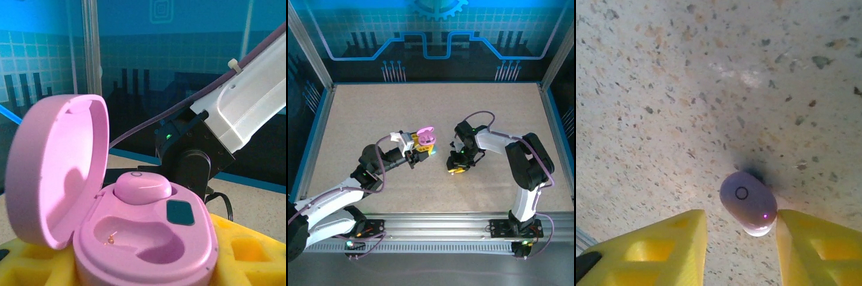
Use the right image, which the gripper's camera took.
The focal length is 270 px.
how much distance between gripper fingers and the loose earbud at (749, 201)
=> About 0.9 centimetres.
